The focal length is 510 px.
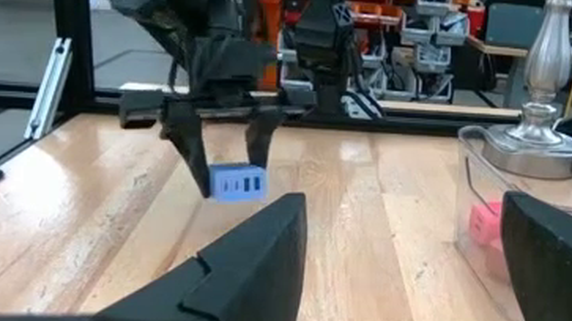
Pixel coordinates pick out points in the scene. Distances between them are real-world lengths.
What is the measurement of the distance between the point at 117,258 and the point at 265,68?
19.7 cm

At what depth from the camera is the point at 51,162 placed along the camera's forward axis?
23.93 inches

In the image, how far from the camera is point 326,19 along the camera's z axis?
0.682 meters

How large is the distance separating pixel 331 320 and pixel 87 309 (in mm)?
169

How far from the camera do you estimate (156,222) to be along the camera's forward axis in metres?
0.488

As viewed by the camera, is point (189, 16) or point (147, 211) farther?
point (147, 211)

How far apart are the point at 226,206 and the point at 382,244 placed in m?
0.159

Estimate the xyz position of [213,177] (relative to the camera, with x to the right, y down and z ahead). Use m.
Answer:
(-0.061, 0.014, 0.461)

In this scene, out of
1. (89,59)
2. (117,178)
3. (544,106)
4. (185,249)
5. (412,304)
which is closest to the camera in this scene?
(412,304)

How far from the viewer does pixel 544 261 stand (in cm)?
8.2

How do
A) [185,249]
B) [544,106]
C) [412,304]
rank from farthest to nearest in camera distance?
[544,106], [185,249], [412,304]

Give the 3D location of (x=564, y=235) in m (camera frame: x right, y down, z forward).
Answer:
(0.045, 0.012, 0.077)

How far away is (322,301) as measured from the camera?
0.390 m

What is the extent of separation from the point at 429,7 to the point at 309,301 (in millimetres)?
2020

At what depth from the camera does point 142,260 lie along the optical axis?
1.419 ft

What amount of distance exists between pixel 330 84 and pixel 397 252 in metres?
0.353

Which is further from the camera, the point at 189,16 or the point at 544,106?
the point at 544,106

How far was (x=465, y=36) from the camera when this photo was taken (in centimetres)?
215.2

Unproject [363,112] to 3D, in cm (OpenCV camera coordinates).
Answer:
(11.9, -7.4, 76.5)

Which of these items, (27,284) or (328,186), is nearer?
(27,284)

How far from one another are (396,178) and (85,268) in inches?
13.43

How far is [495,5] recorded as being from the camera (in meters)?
2.101

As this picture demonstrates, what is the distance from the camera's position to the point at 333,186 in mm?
576
